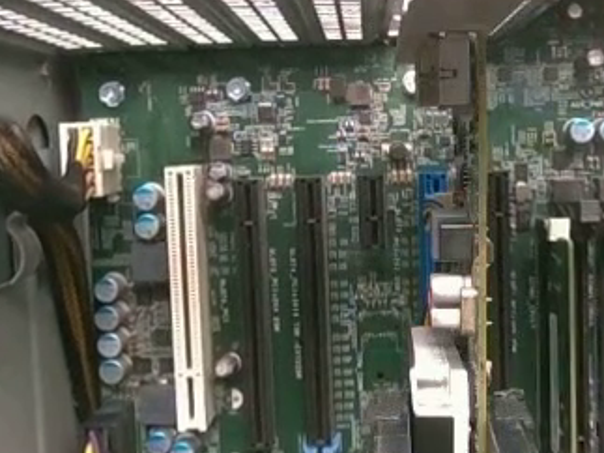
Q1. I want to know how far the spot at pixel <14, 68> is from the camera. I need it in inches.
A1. 8.8 inches

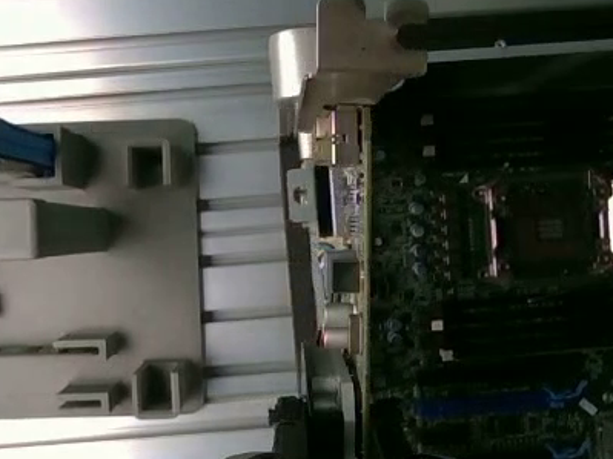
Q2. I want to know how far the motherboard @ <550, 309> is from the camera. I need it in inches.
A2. 16.3 inches

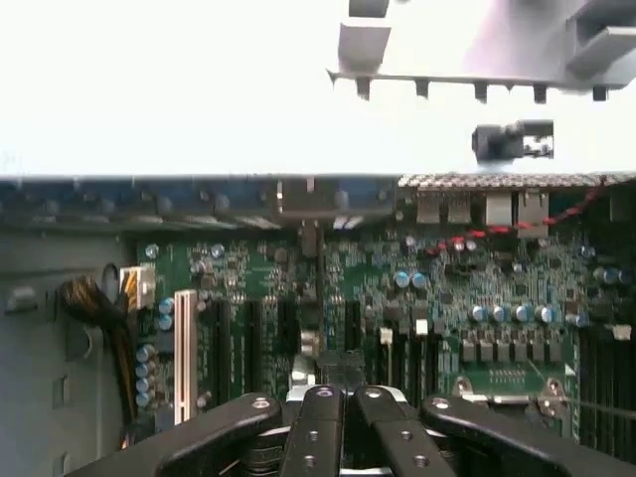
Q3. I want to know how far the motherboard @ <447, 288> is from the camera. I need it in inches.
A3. 9.5 inches

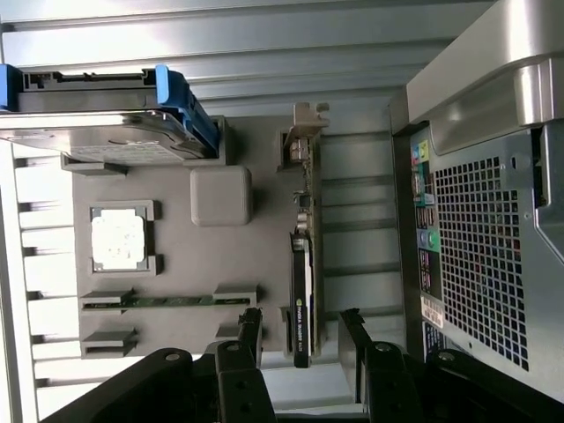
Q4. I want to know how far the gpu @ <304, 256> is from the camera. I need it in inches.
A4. 9.1 inches

